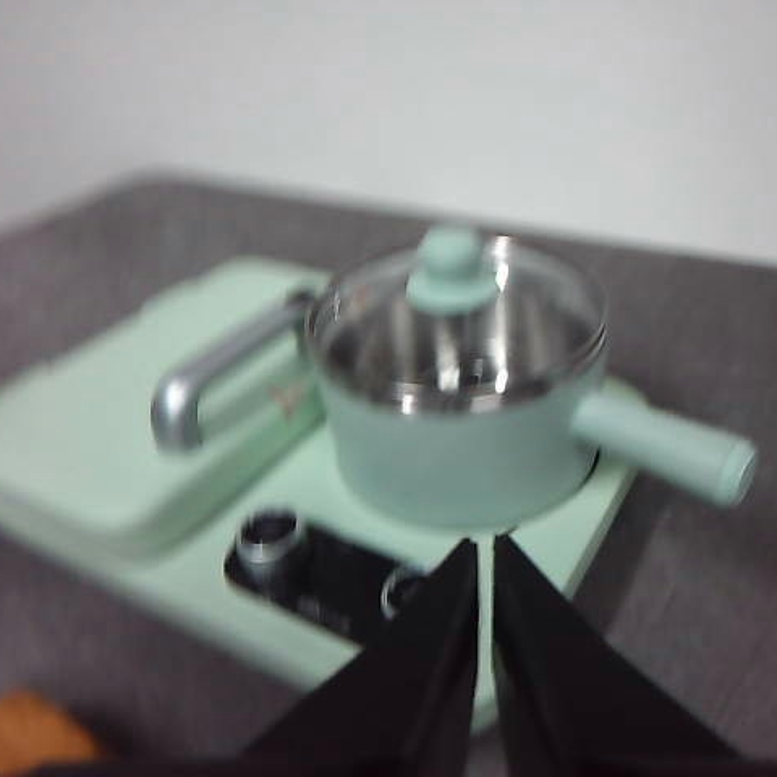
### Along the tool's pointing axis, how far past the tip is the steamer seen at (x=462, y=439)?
Roughly 19.9 cm

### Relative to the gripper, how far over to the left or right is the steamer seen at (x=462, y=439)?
1.0 cm to the left

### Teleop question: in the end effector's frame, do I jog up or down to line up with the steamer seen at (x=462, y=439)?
Down

